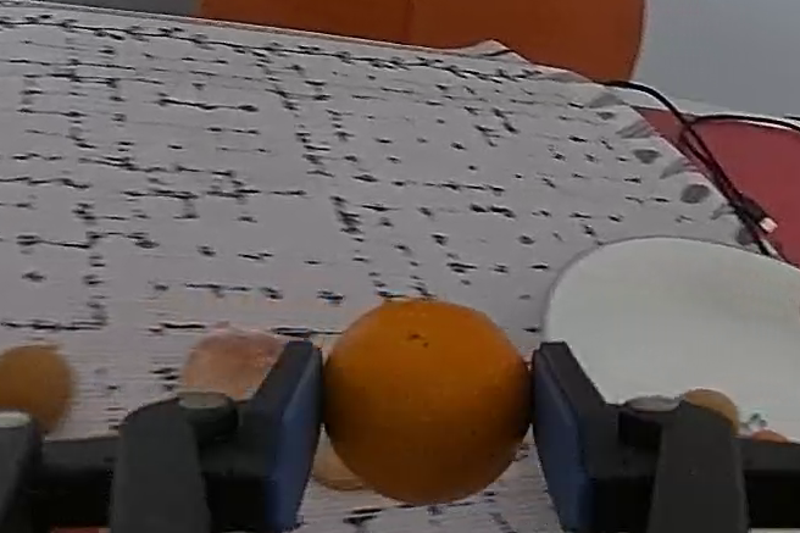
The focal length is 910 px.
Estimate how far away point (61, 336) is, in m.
0.269
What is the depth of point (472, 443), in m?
0.131
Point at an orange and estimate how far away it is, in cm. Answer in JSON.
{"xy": [423, 381], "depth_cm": 13.3}
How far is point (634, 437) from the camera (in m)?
0.103
